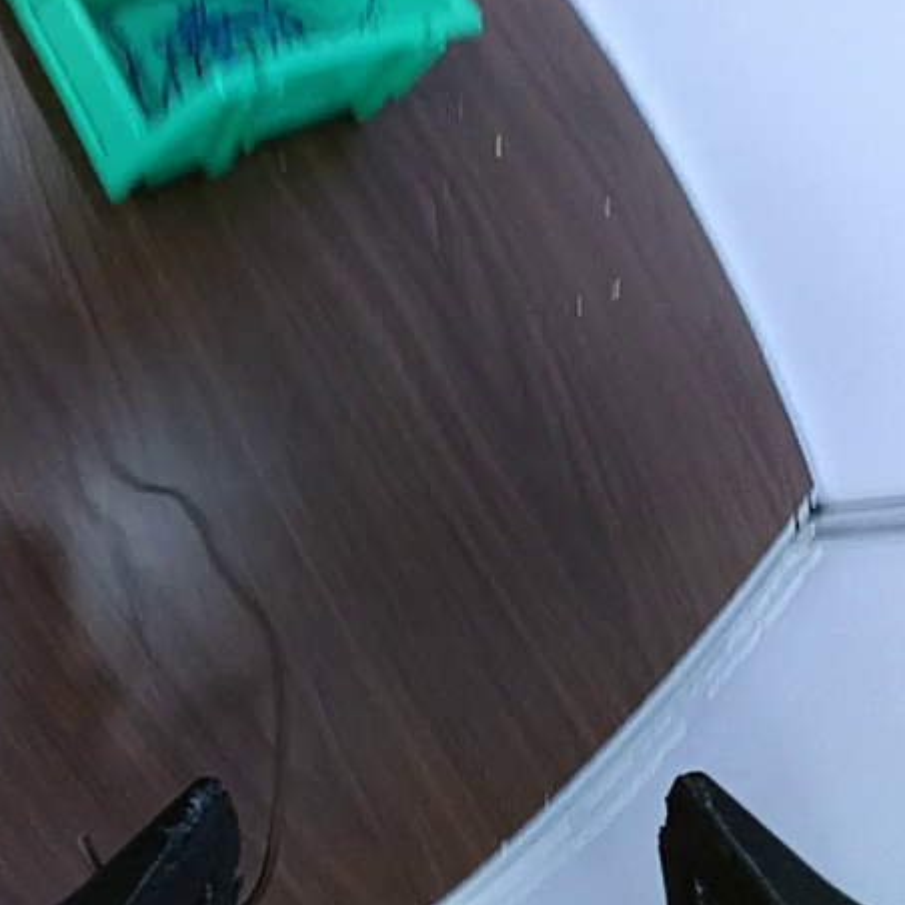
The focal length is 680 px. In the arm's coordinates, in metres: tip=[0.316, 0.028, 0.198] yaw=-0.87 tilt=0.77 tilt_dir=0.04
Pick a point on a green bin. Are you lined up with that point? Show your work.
Green bin: at (175, 75)
Going straight down, the gripper lands at: (207, 662)
Error right in the image ≈ -0.039 m
Error up in the image ≈ 0.268 m
Image right, in the arm's axes = (cos(yaw), sin(yaw)) = (cos(-0.87), sin(-0.87)) = (0.645, -0.764)
Image up, in the arm's axes = (-sin(yaw), cos(yaw)) = (0.764, 0.645)
Move = error right * image right + error up * image up = -0.039 * (0.645, -0.764) + 0.268 * (0.764, 0.645) = (0.180, 0.203) m
New position = tip + move = (0.316, 0.028) + (0.180, 0.203) = (0.496, 0.231) m
Distance to move = sqrt(0.180^2 + 0.203^2) = 0.271 m
Lined up (within 0.02 m)? 0.271 >= 0.02, so no
